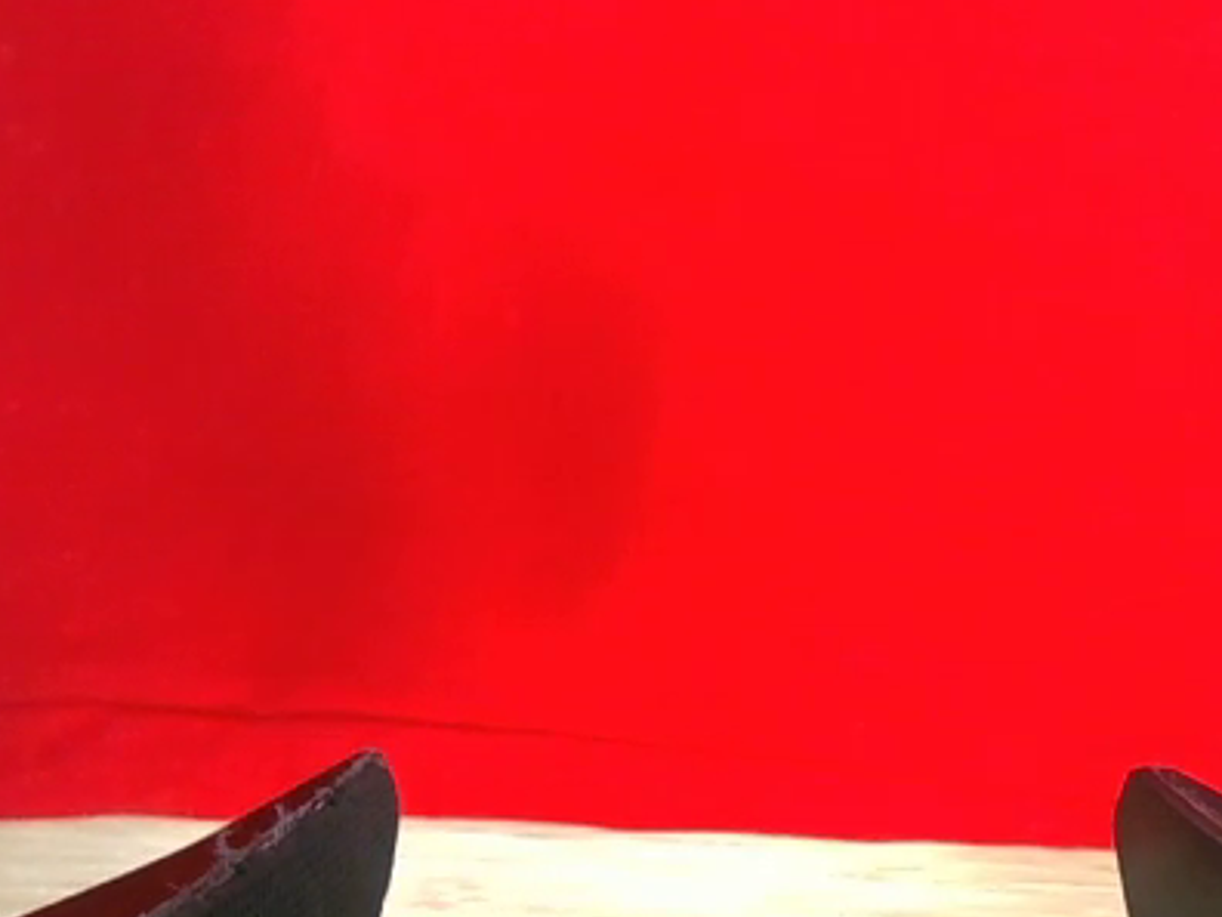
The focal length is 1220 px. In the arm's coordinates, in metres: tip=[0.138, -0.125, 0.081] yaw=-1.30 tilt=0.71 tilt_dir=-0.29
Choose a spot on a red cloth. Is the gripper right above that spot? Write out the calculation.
Red cloth: pixel (834, 365)
Spot straight below the gripper: (595, 635)
Error right in the picture ≈ 0.046 m
Error up in the picture ≈ 0.044 m
Picture right, in the arm's axes = (cos(yaw), sin(yaw)) = (cos(-1.30), sin(-1.30)) = (0.267, -0.964)
Picture up, in the arm's axes = (-sin(yaw), cos(yaw)) = (0.964, 0.267)
Move = error right × picture right + error up × picture up = 0.046 × (0.267, -0.964) + 0.044 × (0.964, 0.267) = (0.055, -0.033) m
Goal = tip + move = (0.138, -0.125) + (0.055, -0.033) = (0.193, -0.158) m
Length of the move = √(0.055² + (-0.033)²) = 0.064 m
Lined up (within 0.02 m)? 0.064 ≥ 0.02, so no
